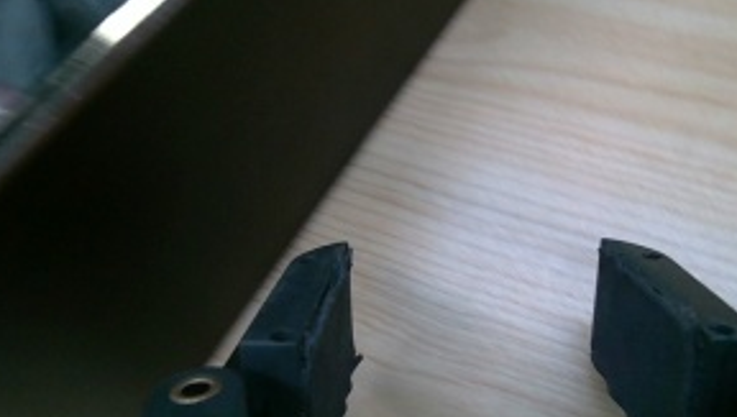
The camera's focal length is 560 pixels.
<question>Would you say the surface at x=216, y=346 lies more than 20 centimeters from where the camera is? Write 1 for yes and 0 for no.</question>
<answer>0</answer>
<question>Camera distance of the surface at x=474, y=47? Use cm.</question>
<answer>15.9 centimeters.</answer>
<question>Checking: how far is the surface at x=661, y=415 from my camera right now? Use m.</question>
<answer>0.069 meters.</answer>
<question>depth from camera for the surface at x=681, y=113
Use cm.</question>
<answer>13.1 centimeters.</answer>
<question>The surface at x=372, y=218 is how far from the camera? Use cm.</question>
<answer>13.6 centimeters.</answer>
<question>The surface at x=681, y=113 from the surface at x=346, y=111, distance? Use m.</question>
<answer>0.082 meters.</answer>
